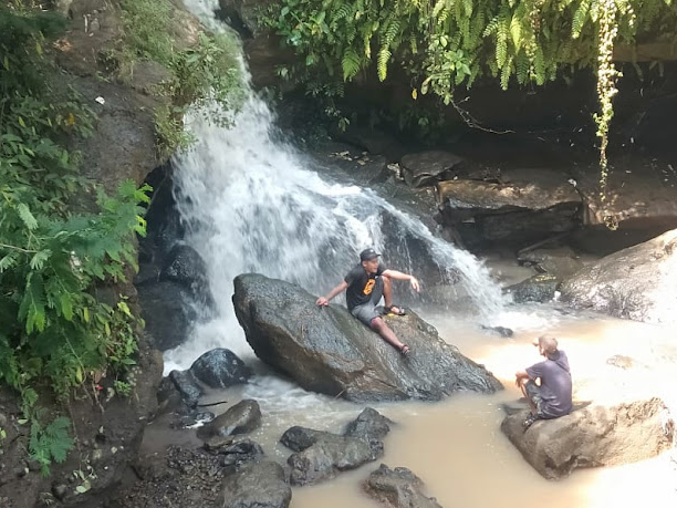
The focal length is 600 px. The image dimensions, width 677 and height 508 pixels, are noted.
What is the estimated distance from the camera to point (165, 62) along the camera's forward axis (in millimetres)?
6892

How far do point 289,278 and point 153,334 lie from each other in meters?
2.05

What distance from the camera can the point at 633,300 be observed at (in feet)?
27.3

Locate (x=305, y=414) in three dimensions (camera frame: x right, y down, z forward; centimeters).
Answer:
(-32, 157, 589)

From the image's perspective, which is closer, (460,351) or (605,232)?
(460,351)

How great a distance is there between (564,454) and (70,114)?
4879mm

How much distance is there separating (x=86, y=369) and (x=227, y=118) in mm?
4687

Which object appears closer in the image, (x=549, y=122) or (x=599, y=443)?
(x=599, y=443)

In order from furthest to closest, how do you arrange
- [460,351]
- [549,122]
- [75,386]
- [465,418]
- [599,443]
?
1. [549,122]
2. [460,351]
3. [465,418]
4. [599,443]
5. [75,386]

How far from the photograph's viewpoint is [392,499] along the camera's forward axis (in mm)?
4479

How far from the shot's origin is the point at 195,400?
20.2 ft

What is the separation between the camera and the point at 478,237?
10.2 metres

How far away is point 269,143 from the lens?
1035 cm

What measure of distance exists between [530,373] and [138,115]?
4416 mm

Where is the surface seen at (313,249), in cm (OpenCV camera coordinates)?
(-36, -6, 870)

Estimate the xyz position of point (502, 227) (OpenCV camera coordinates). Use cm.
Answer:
(279, -45, 1011)

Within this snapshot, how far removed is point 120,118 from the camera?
18.8ft

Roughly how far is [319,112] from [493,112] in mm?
3258

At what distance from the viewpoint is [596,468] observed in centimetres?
483

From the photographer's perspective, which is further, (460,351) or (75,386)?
(460,351)

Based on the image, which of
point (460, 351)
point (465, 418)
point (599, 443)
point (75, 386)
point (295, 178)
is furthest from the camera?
point (295, 178)

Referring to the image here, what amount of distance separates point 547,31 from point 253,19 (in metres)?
4.45

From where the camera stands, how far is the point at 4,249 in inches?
133
